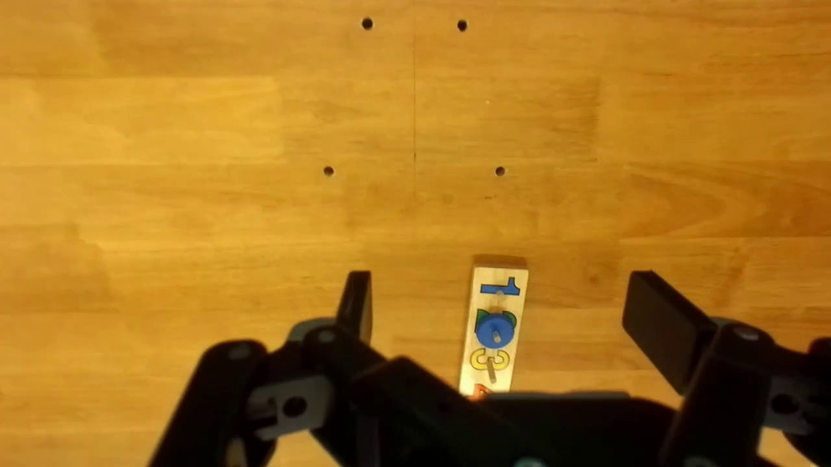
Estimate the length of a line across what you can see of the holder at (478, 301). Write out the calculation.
True span ≈ 5.2 cm
Edges: (467, 324), (518, 331)
Span in the image = √((518 − 467)² + (331 − 324)²) = 51 px
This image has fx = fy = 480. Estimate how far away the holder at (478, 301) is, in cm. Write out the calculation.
Distance from the camera = focal length × true span ÷ span in the image = 480 × 5.2 ÷ 51 = 48.9 cm
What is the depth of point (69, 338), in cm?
50.1
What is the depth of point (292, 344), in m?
0.119
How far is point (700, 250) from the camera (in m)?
0.464
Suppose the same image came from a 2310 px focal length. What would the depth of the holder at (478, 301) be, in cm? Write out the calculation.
Distance from the camera = focal length × true span ÷ span in the image = 2310 × 5.2 ÷ 51 = 235.5 cm
